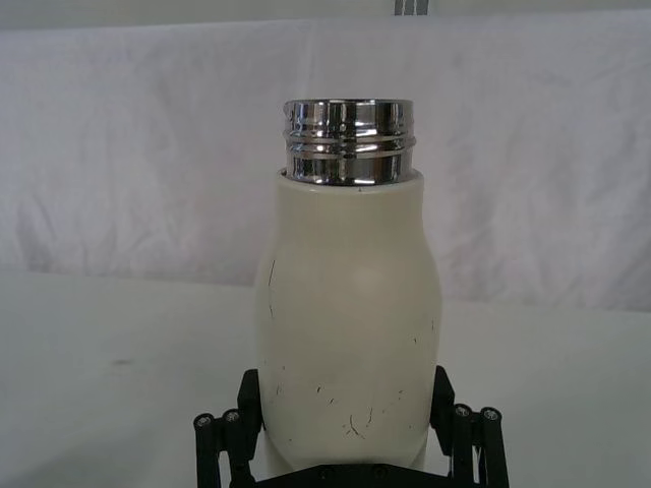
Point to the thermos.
(349, 337)
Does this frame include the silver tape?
no
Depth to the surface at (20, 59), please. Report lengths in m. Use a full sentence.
The depth of the surface at (20, 59) is 0.510 meters.
